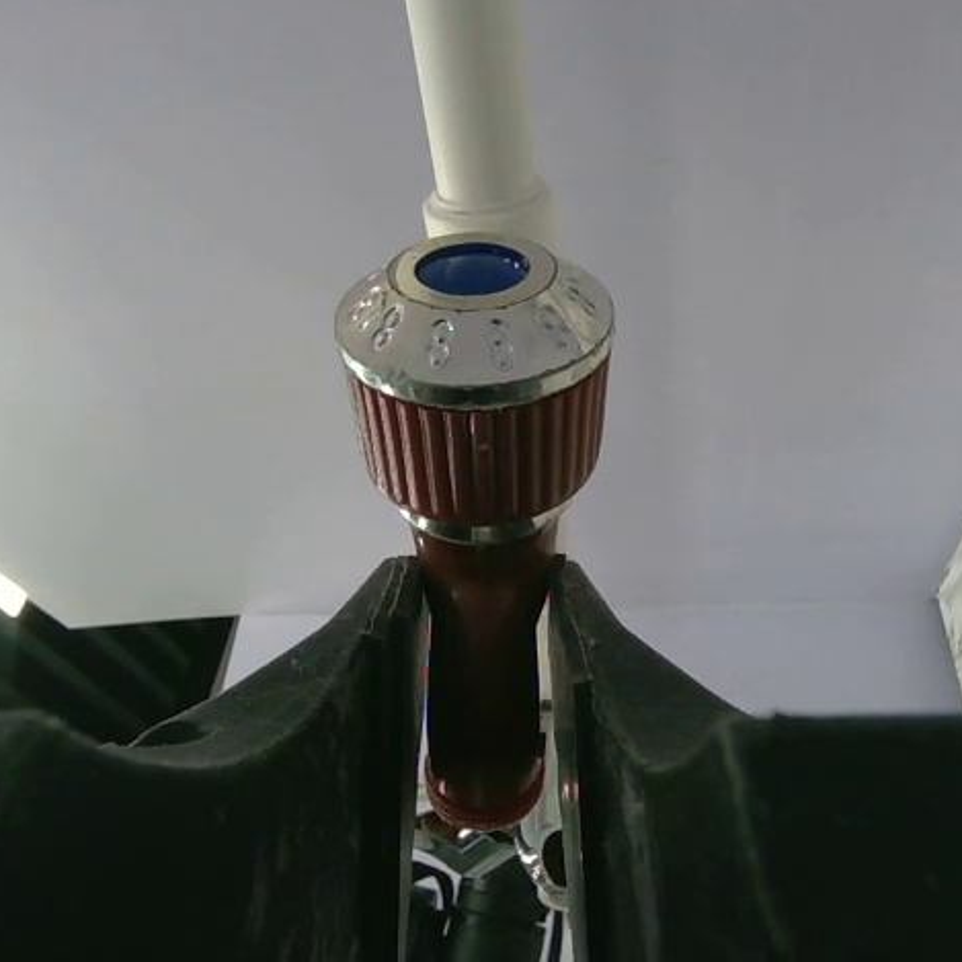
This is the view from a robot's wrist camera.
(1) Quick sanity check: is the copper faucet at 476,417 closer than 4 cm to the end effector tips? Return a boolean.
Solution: false
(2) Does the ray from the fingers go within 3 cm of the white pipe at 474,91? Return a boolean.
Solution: false
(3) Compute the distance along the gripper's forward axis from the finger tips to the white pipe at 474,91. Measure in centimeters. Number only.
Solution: 10.1
